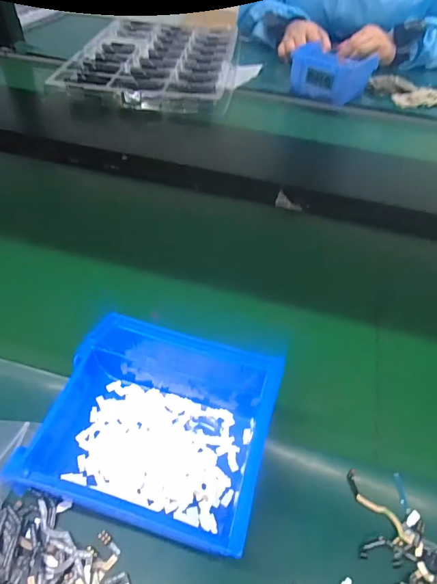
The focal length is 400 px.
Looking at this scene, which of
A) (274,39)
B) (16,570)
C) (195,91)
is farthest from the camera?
(274,39)

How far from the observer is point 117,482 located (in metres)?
0.260

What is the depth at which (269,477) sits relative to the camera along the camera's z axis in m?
0.262

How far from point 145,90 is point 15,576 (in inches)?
26.46

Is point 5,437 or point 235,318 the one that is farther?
point 235,318

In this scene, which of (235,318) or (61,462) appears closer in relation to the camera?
(61,462)

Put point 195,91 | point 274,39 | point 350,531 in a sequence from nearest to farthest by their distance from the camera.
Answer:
point 350,531
point 195,91
point 274,39

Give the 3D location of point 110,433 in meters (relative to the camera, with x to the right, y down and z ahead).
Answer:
(-0.075, 0.098, 0.280)

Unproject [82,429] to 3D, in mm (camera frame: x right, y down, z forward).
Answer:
(-93, 94, 278)

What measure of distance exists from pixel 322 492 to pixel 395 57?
3.093 ft

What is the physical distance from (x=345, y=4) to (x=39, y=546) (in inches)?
43.62

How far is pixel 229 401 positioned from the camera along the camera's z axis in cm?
29.7

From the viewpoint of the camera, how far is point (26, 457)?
9.45 inches

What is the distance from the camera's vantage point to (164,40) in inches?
34.47

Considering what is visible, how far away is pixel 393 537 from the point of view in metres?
0.249

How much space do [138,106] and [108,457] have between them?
1.838ft

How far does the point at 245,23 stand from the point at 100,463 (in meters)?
1.108

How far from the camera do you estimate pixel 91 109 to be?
0.684 meters

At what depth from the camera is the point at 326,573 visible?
0.777 feet

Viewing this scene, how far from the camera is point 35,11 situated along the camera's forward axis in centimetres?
98.6

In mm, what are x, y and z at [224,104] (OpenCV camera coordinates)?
(11, -318, 686)

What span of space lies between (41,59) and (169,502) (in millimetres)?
902

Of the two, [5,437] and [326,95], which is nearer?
[5,437]
